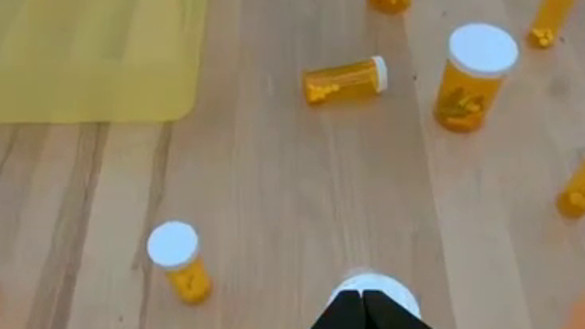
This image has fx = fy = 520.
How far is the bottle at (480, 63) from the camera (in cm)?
34.8
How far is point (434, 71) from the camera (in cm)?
41.5
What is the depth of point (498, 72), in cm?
32.7
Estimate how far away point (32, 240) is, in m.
0.338
